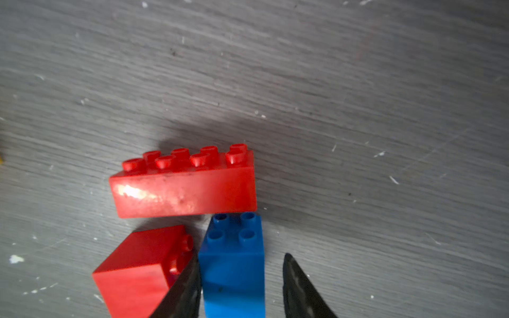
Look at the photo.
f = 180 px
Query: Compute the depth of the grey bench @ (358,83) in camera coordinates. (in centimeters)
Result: 9.2 cm
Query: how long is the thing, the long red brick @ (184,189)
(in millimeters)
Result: 64 mm
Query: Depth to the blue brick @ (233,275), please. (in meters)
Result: 0.078 m
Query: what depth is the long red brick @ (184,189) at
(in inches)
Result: 3.1 in
